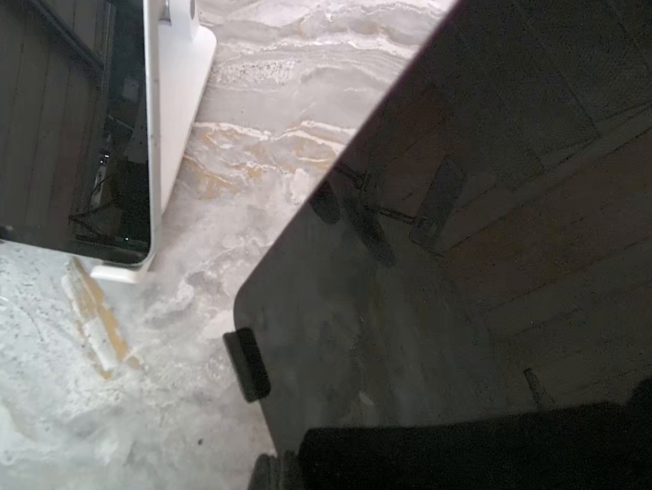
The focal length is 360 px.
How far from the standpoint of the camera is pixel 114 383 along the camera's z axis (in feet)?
0.379

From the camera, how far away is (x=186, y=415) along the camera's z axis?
117 mm

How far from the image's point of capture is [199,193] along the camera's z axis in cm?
15.4

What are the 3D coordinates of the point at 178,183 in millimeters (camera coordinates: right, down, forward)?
(-66, -25, 153)

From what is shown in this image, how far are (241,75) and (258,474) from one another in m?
0.173

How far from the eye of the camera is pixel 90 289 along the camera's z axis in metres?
0.127

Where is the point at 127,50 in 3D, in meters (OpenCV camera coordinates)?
(-0.053, -0.048, 0.091)

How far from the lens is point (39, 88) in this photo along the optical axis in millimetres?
94

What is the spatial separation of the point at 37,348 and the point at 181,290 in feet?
0.176

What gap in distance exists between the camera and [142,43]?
91 mm

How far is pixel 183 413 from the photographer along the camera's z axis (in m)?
0.117

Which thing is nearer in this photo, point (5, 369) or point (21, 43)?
point (21, 43)

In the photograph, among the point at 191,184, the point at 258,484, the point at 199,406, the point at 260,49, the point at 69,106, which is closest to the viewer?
the point at 258,484

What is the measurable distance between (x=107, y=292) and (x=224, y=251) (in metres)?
0.047

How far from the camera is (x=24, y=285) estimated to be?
12.2cm

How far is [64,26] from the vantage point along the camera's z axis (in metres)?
0.088

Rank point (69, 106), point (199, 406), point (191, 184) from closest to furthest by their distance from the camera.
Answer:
point (69, 106) → point (199, 406) → point (191, 184)

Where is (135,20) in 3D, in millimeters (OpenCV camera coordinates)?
(-49, -53, 89)

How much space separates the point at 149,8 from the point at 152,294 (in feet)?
0.290

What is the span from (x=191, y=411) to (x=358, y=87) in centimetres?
16.7

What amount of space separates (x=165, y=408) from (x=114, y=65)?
0.101 meters

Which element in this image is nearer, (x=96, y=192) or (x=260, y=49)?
(x=96, y=192)

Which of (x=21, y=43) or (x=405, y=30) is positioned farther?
(x=405, y=30)
